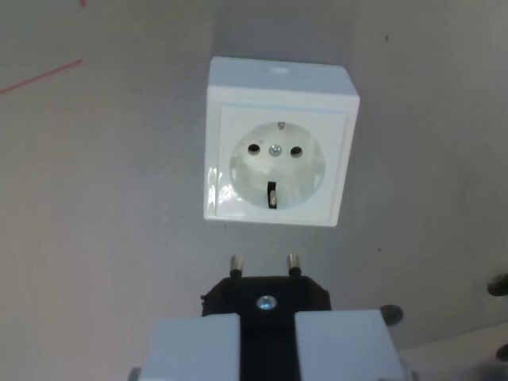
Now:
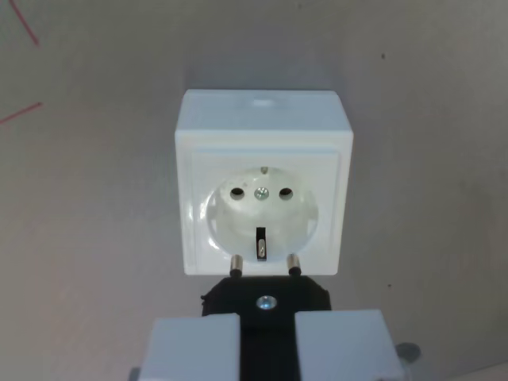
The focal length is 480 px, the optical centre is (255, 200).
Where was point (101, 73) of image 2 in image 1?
[138, 38]
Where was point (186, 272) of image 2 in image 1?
[206, 218]
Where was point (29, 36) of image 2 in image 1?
out of view
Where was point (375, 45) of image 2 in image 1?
[381, 28]
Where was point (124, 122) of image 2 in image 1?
[153, 84]
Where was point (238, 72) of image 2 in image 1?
[259, 45]
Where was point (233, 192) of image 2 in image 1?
[250, 148]
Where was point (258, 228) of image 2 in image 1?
[269, 183]
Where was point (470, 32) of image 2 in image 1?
[463, 22]
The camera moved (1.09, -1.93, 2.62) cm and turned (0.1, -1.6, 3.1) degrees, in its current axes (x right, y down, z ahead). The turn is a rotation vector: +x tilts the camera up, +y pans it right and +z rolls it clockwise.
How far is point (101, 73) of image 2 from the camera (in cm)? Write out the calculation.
In image 1: (138, 38)
Lens distortion: small
Without the rotation = (138, 38) rotated by (-0.1, 1.6, -3.1) degrees = (144, 46)
Parallax in x = 144 − 101 = 43 px
Pixels from centre = 144 − 255 = -111 px
Depth = (focal length × move right − pixels from centre × move ahead) / parallax = (480 × 1.09 − (-111) × 2.62) / 43 = (523.2 − (-290.82)) / 43 = 814.02 / 43 = 18.9 cm
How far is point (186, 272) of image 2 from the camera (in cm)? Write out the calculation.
In image 1: (206, 218)
Lens distortion: small
Without the rotation = (206, 218) rotated by (-0.1, 1.6, -3.1) degrees = (221, 221)
Parallax in y = 221 − 272 = -51 px
Pixels from centre = 221 − 200 = 21 px
Depth = (focal length × move down − pixels from centre × move ahead) / parallax = (480 × (-1.93) − 21 × 2.62) / (-51) = (-926.4 − 55.02) / (-51) = -981.42 / (-51) = 19.2 cm
